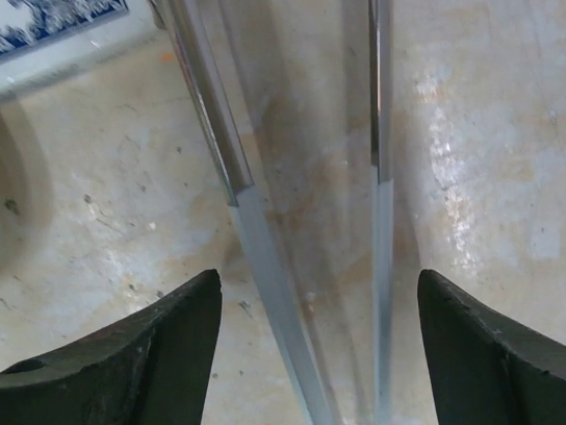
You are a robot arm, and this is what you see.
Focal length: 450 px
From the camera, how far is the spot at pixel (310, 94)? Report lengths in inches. Estimated at 5.4 inches.
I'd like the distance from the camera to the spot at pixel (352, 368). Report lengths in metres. I'd estimate 0.165 metres.
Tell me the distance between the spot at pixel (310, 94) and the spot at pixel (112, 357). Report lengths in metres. Straight line: 0.092 metres.
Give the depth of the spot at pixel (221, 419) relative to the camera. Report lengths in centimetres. Somewhere near 17.8 centimetres.
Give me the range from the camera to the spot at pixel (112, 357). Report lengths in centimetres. That's 8.1 centimetres.
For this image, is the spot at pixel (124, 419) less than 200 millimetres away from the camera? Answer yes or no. Yes
